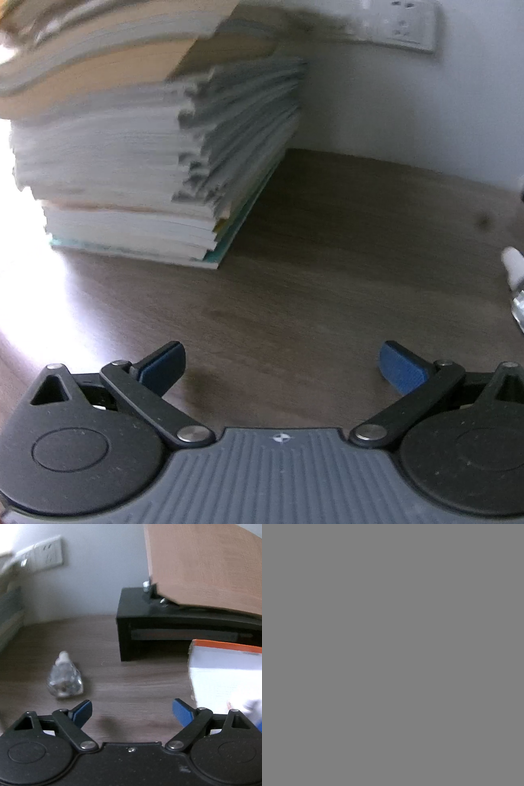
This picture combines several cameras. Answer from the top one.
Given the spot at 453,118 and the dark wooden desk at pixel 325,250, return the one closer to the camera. the dark wooden desk at pixel 325,250
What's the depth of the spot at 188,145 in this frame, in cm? 15.6 centimetres
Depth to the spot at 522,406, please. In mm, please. 50 millimetres
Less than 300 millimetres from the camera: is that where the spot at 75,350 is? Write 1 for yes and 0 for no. 1
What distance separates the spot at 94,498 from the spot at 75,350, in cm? 17.3 centimetres
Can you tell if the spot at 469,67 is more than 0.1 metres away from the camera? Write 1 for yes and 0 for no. 1
